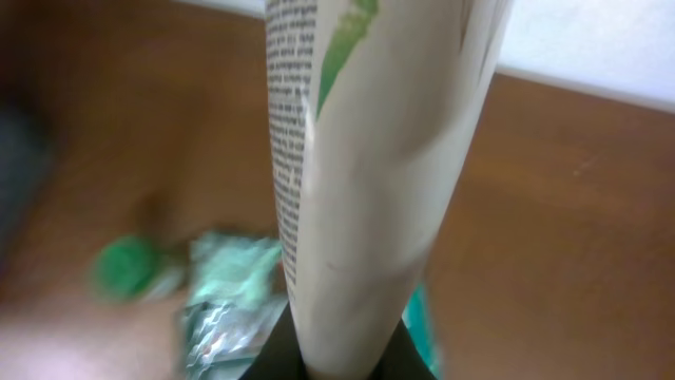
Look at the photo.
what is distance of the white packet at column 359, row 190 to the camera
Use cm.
Somewhere near 5.5 cm.

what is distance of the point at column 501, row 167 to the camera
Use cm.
Somewhere near 40.8 cm.

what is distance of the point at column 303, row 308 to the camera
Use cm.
Somewhere near 6.5 cm.

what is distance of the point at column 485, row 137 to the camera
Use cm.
Somewhere near 42.1 cm.

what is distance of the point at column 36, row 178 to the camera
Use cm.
Somewhere near 55.7 cm.

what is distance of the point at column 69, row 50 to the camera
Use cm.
Somewhere near 64.1 cm.

